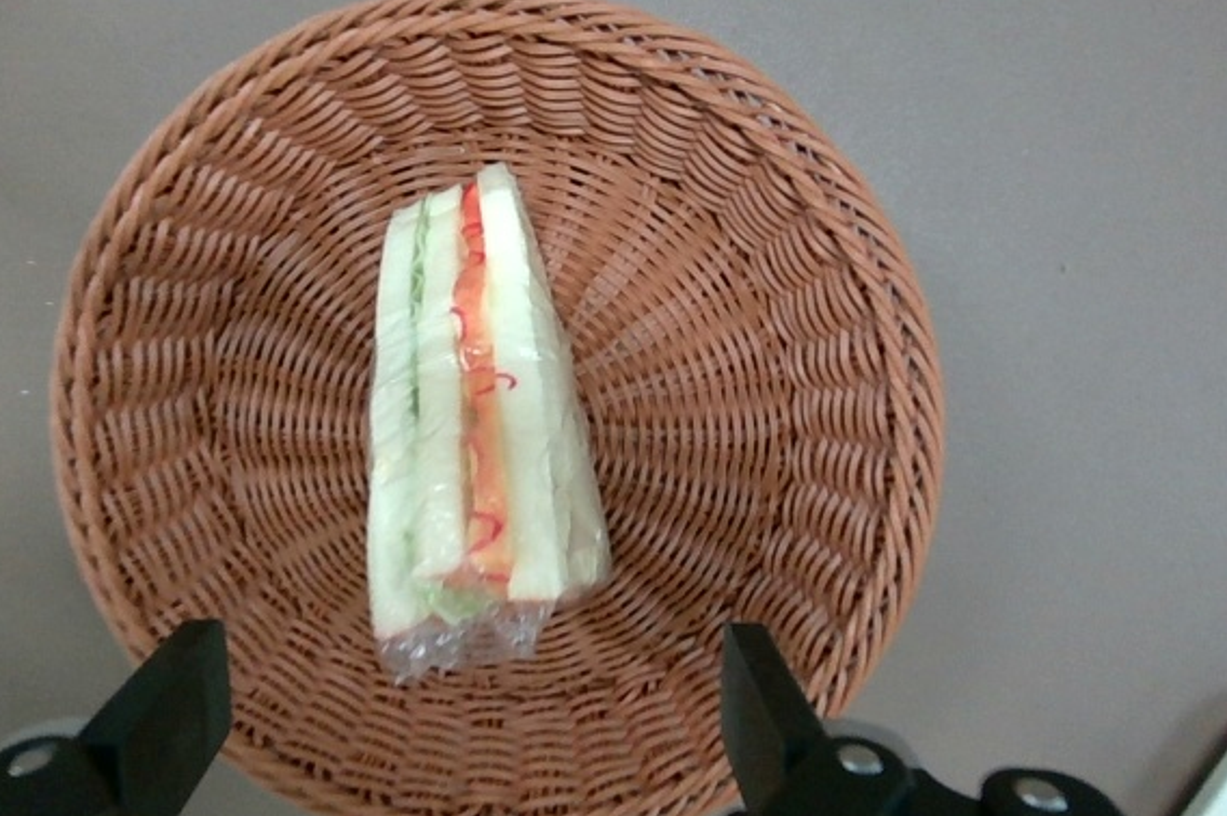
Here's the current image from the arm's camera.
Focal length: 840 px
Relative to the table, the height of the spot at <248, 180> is 3.0 cm.
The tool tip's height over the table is 16.6 cm.
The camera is 31.9 cm above the table.
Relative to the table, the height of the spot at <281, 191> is 1.8 cm.
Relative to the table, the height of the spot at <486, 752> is 2.9 cm.
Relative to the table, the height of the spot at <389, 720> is 2.6 cm.
